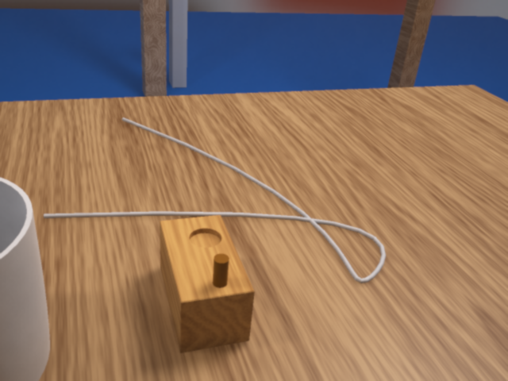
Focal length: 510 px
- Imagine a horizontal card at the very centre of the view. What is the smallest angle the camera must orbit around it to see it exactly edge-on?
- 31 deg
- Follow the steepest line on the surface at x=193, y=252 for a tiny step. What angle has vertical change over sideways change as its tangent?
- 0 deg
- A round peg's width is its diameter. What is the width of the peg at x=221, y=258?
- 0.8 centimeters
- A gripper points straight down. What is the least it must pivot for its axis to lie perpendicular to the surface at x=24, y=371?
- 87 deg
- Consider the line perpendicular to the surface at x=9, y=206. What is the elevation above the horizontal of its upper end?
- 0 deg
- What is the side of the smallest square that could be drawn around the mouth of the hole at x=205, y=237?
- 1.9 centimeters
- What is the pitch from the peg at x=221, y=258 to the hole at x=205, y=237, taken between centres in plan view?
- 4.0 centimeters
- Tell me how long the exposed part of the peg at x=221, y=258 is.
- 1.6 centimeters
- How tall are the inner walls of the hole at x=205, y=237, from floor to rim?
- 0.4 centimeters
